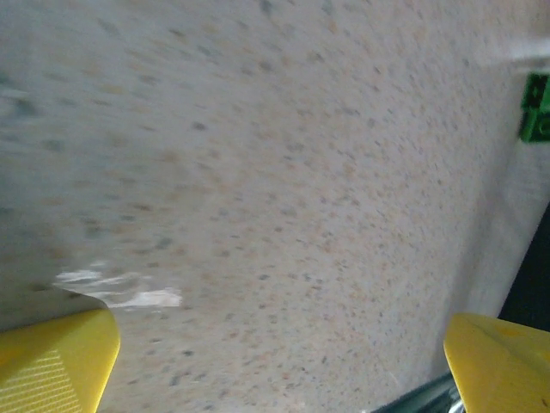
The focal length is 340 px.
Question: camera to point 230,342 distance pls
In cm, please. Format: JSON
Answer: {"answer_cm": 13.1}

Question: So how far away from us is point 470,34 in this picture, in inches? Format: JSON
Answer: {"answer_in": 7.4}

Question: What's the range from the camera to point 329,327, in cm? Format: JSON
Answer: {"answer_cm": 18.2}

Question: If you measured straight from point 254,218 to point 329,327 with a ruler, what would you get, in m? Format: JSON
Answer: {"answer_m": 0.096}

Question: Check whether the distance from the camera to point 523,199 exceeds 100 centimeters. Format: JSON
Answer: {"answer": false}

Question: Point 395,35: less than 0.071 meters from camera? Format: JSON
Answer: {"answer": false}

